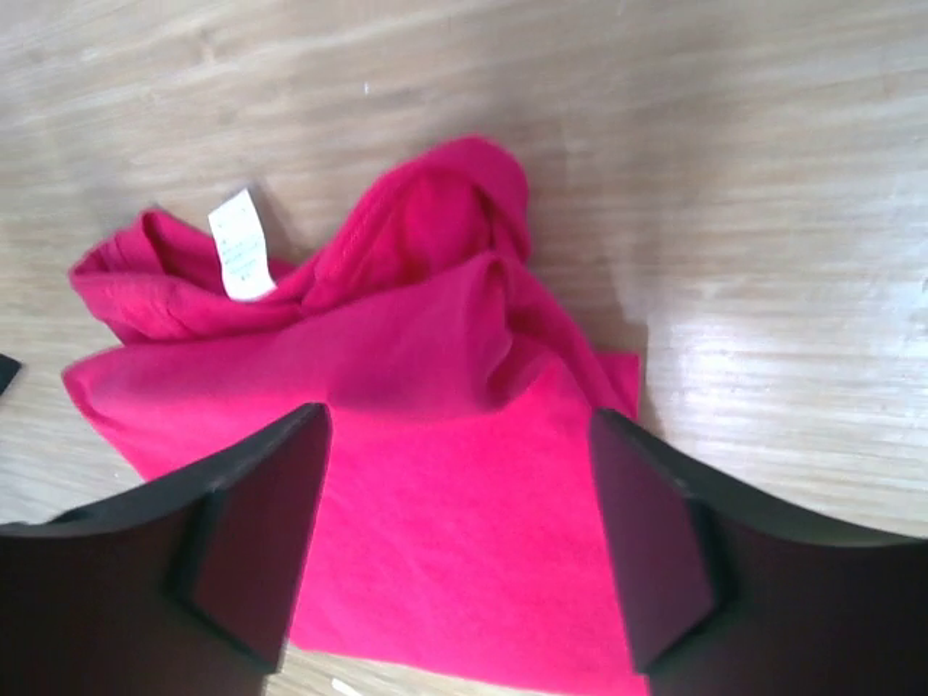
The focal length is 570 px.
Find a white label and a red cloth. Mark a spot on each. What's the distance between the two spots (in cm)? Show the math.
White label: pixel (237, 231), depth: about 22.5 cm
Red cloth: pixel (458, 561), depth: about 23.8 cm
Gap in the image plane: about 16.2 cm
Depth gap = 23.8 - 22.5 = 1.3 cm
Distance = sqrt(gap in the image plane^2 + depth gap^2) = sqrt(16.2^2 + 1.3^2) = 16.3 cm
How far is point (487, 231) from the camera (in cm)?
17.0
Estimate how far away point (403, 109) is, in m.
0.190
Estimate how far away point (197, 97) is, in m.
0.225
